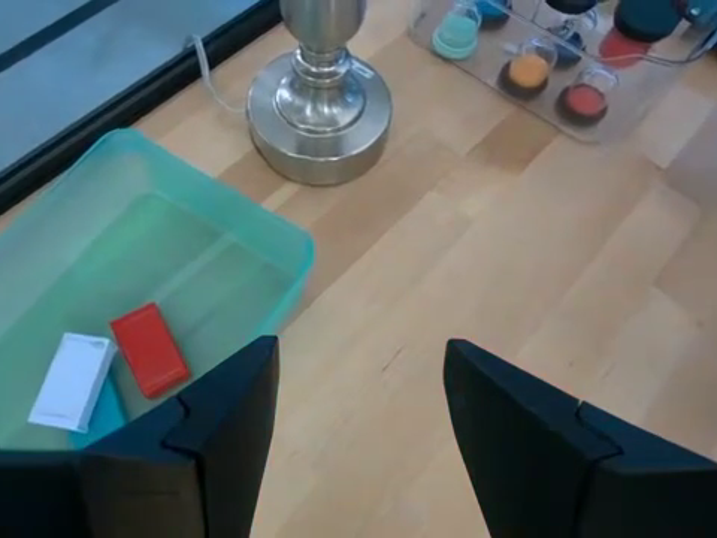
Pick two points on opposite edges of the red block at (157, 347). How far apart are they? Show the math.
True size ~ 3.6 cm
Endpoints: (127, 363), (174, 339)
Apparent size = sqrt((174 - 127)**2 + (363 - 339)**2) = 53 px
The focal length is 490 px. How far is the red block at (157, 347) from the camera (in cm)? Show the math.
Depth = focal length * true size / apparent size = 490 * 3.6 / 53 = 33.3 cm
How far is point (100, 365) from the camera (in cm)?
32.5
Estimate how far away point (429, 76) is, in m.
0.482
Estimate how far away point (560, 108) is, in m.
0.466
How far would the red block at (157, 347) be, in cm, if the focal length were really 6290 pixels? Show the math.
Depth = focal length * true size / apparent size = 6290 * 3.6 / 53 = 427.2 cm
